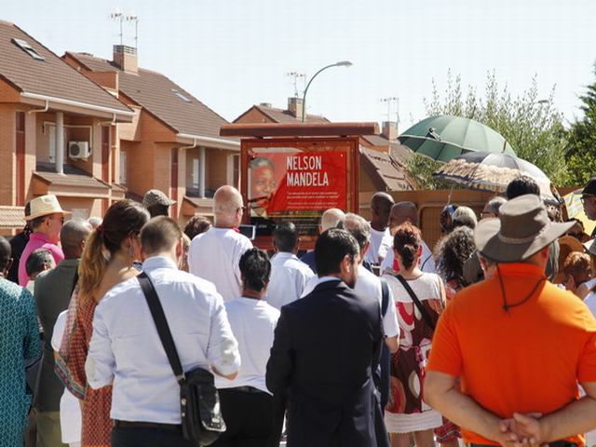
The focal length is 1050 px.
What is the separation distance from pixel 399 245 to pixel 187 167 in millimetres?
42732

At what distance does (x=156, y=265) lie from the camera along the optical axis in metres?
5.30

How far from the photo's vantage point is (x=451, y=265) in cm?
769

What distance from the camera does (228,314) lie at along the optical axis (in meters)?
6.65

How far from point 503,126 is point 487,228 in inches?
1127

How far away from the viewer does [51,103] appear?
35.9m

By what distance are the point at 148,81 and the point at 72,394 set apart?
47945mm

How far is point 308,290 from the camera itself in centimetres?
661

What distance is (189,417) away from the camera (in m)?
5.10

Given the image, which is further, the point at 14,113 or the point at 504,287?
the point at 14,113

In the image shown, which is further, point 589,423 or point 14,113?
point 14,113

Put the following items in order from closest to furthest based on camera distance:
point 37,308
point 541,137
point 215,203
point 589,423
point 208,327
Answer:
point 589,423, point 208,327, point 37,308, point 215,203, point 541,137

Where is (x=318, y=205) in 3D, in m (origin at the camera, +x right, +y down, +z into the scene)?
(0.28, -0.24, 13.85)

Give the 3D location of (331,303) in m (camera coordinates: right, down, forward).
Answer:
(0.18, 0.43, 5.69)

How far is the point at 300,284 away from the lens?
8219 mm

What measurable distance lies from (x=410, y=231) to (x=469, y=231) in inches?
17.9

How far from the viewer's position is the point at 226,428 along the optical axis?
6438 millimetres

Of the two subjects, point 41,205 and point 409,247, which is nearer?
point 409,247

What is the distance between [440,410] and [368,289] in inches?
105

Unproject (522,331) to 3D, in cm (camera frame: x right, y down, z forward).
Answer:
(85, 41, 398)

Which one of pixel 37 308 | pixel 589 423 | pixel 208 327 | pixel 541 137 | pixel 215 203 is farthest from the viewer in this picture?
pixel 541 137

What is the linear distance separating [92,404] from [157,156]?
137 ft

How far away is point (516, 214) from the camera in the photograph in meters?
4.21
